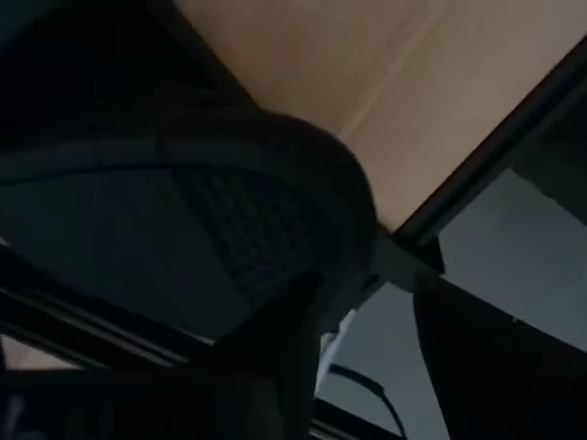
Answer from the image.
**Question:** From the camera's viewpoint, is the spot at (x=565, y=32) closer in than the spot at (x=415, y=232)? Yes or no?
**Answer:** yes

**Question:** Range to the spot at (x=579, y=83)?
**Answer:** roughly 0.175 meters

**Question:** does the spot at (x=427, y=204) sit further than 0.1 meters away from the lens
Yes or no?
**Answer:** yes

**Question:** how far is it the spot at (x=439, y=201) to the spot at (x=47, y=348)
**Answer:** roughly 0.318 meters

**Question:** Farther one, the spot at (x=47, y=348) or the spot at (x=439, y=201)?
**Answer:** the spot at (x=47, y=348)

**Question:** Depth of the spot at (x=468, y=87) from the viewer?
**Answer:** roughly 0.185 meters

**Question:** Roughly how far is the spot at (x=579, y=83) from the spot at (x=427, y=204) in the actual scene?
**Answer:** roughly 0.095 meters

